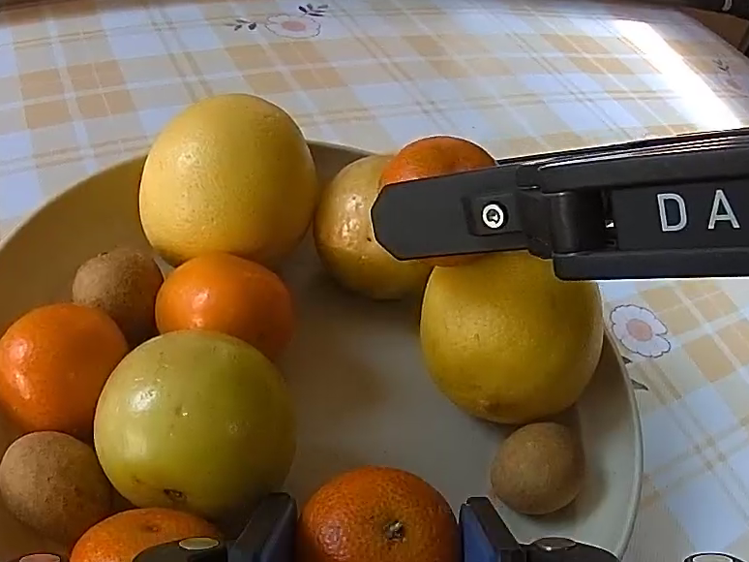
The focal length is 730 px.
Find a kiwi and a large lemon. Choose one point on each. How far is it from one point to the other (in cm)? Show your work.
Kiwi: pixel (540, 464), depth ≈ 18.9 cm
Large lemon: pixel (228, 180), depth ≈ 19.9 cm
Difference in the image plane ≈ 11.6 cm
Depth difference = 19.9 - 18.9 = 1.0 cm
Straight-line distance = sqrt(difference in the image plane^2 + depth difference^2) = sqrt(11.6^2 + 1.0^2) = 11.6 cm
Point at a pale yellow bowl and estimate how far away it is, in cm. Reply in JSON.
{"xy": [368, 403], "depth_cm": 21.7}
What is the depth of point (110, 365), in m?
0.175
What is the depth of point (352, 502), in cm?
13.2
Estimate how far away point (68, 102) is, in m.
0.290
